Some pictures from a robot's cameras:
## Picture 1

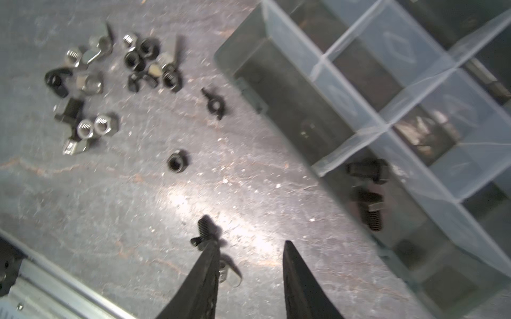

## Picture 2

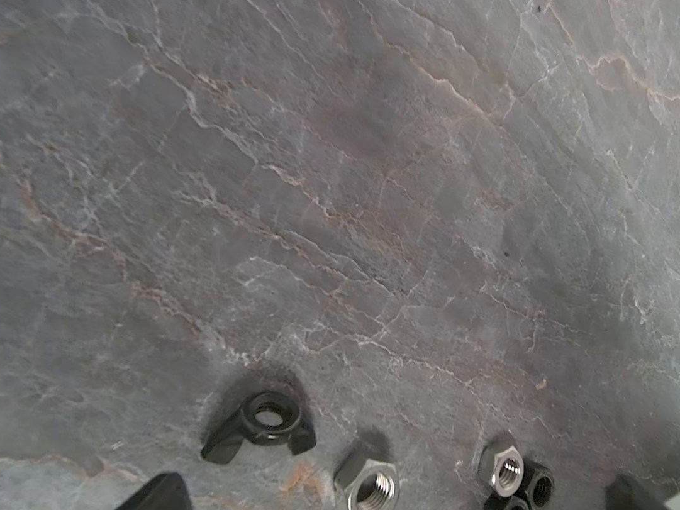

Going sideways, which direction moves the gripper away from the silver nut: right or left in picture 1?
right
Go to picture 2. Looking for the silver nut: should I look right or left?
right
